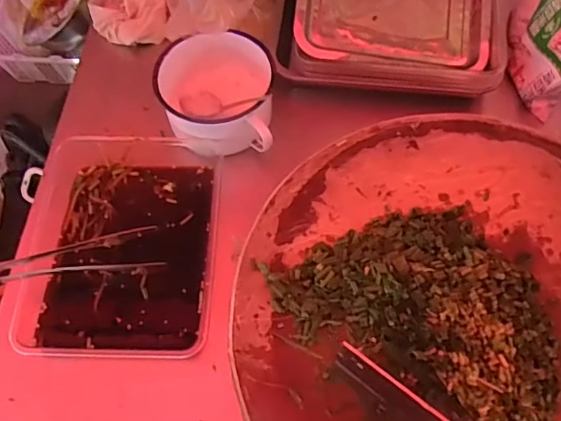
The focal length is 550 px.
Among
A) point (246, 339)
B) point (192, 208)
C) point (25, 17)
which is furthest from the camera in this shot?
point (25, 17)

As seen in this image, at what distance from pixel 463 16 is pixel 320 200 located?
1.158 feet

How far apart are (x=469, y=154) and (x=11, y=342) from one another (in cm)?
53.6

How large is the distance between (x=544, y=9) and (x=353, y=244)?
415 millimetres

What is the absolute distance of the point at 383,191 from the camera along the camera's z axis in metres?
0.596

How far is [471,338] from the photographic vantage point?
1.574 ft

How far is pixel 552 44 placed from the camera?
68.5 cm

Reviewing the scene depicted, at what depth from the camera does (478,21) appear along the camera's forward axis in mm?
736

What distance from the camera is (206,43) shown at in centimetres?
74.2

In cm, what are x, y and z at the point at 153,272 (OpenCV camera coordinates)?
(-14.5, 7.1, 62.7)

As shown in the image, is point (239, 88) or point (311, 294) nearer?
point (311, 294)

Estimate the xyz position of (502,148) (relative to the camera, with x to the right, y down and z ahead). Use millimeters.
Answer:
(250, -70, 619)

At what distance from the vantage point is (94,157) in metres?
0.691

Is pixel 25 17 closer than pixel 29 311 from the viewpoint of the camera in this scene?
No

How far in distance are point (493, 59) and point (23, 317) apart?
644 mm

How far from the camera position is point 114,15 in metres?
0.780

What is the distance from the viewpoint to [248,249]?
56.7cm

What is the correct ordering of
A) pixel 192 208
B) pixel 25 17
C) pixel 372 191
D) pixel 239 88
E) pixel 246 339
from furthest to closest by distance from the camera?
pixel 25 17 → pixel 239 88 → pixel 192 208 → pixel 372 191 → pixel 246 339

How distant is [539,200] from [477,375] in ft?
0.733

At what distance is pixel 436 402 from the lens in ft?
1.590

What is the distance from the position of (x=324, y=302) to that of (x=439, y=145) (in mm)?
234

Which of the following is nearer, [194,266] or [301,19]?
[194,266]

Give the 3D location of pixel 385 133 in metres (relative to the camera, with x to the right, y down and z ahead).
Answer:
(0.121, -0.089, 0.633)
